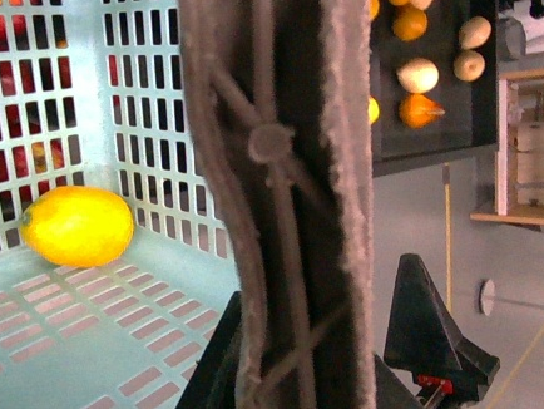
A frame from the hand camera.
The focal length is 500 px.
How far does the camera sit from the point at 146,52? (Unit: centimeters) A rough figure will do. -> about 32 cm
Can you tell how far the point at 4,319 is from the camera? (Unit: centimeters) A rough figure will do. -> about 29 cm
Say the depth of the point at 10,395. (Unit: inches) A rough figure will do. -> about 10 in
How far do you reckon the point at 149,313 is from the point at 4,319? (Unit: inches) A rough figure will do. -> about 3 in
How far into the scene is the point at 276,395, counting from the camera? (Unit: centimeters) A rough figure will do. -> about 7 cm
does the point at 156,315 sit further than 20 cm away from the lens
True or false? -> true
